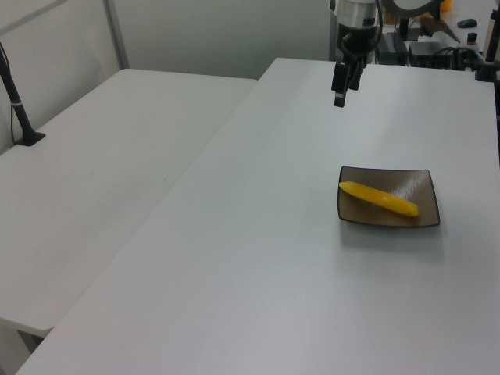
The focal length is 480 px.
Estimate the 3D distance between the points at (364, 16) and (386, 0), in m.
0.101
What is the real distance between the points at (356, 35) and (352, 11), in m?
0.050
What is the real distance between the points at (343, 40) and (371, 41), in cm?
5.7
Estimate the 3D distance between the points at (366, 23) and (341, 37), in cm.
6.1
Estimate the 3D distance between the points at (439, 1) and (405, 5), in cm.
5.5
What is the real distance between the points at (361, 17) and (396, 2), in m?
0.120
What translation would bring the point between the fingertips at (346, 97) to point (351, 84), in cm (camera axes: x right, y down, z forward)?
1.6, -3.4, 2.6
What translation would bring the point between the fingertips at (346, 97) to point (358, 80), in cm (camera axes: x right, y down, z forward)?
2.9, -4.1, 1.1
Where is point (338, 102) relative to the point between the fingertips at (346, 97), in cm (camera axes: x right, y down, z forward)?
-2.6, 2.0, -4.4
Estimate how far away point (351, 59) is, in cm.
97.9
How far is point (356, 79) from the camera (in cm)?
108.4
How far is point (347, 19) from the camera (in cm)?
93.2
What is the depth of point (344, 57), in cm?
98.3
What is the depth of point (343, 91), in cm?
98.7
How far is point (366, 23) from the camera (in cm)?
92.4
